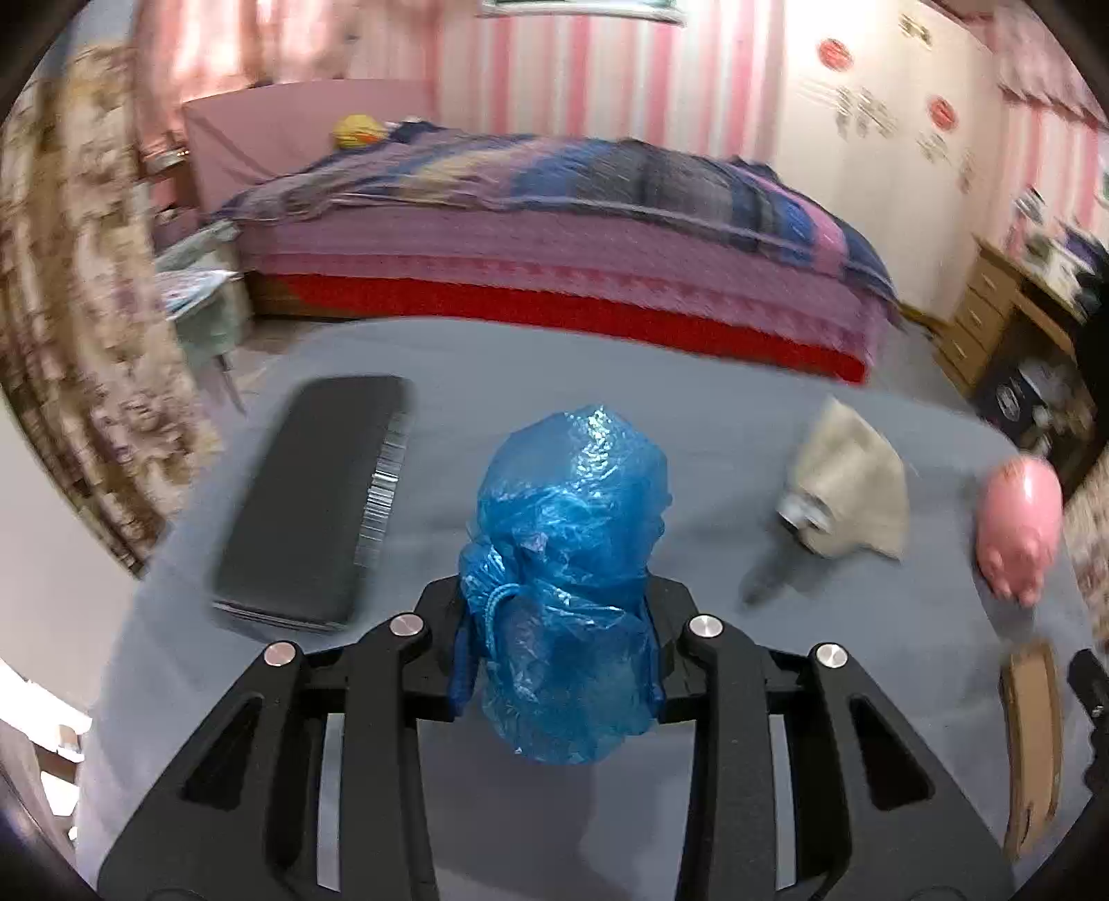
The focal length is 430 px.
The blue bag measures 4 cm across.
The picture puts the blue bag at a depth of 9 cm.
